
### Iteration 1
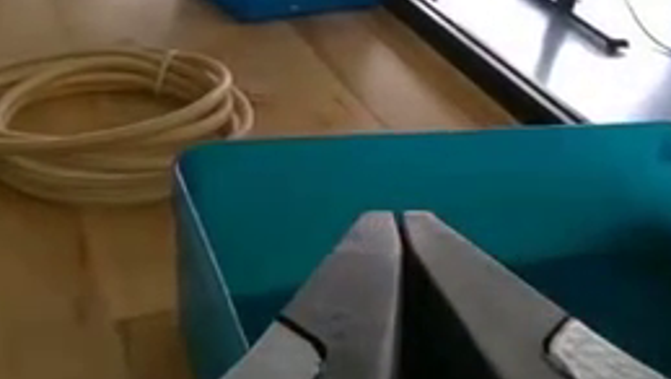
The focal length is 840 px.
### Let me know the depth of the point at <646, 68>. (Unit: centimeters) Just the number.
299.8

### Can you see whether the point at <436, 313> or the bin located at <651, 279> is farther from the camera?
bin located at <651, 279>

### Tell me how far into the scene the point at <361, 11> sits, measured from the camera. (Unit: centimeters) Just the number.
64.9

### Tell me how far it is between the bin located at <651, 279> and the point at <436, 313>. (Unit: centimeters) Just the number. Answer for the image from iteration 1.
33.9


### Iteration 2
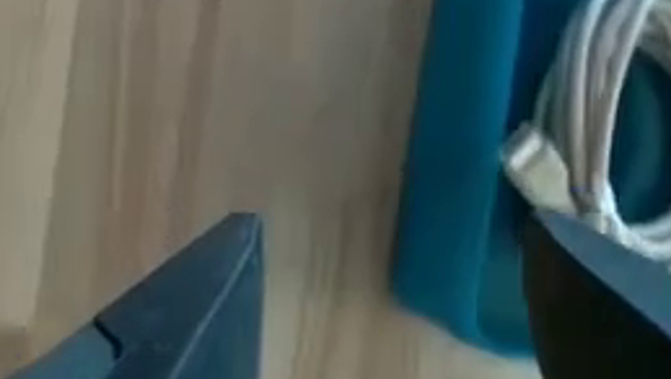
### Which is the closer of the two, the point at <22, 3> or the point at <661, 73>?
point at <22, 3>

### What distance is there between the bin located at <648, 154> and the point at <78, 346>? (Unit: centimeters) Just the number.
42.0

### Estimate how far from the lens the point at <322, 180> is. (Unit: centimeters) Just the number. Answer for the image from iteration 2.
35.1

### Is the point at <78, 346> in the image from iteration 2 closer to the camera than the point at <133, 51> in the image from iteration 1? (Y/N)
Y


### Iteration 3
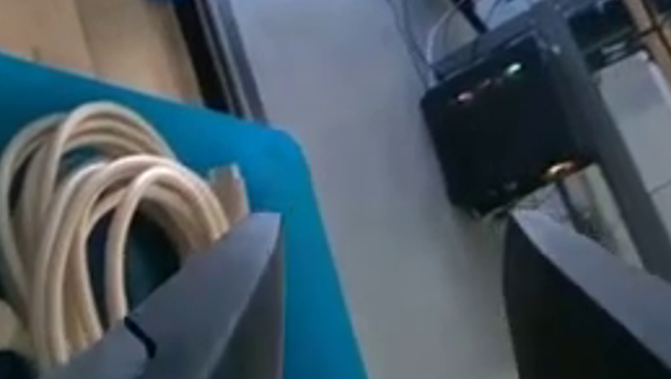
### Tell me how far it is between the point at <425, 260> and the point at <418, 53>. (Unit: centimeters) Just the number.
104.0

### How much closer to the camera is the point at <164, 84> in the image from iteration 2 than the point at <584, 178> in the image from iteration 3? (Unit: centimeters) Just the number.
284.6

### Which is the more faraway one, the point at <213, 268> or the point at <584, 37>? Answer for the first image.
point at <584, 37>

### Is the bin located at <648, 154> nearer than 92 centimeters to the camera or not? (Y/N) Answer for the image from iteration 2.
Y

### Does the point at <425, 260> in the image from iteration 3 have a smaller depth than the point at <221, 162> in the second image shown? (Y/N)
N

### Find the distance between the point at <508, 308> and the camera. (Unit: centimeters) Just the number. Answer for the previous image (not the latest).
38.7

